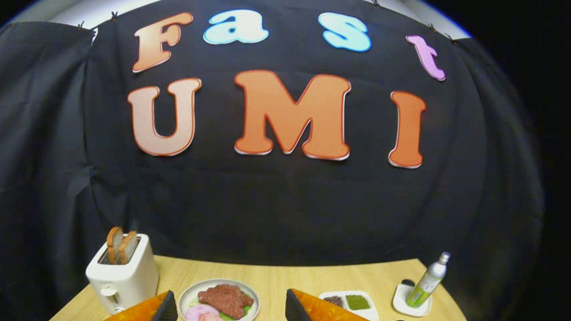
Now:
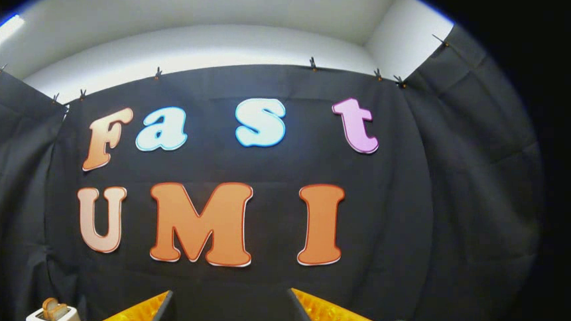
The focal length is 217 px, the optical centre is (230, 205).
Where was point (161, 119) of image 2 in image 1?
[231, 19]
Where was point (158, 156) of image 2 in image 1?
[236, 49]
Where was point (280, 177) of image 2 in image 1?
[373, 79]
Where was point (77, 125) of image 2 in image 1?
[114, 39]
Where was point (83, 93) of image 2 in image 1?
[115, 14]
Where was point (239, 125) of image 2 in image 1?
[325, 30]
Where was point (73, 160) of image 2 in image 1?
[114, 70]
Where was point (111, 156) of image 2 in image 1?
[171, 53]
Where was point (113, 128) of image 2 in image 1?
[168, 30]
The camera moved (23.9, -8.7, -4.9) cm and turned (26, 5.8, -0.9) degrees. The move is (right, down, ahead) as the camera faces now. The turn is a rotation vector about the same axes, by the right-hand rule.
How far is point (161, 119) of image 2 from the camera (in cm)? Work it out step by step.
In image 1: (231, 19)
Lens distortion: too large to triangulate
Depth by eye ≈ 82.6 cm
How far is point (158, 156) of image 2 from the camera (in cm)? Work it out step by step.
In image 1: (236, 49)
Lens distortion: too large to triangulate
Depth by eye ≈ 78.8 cm
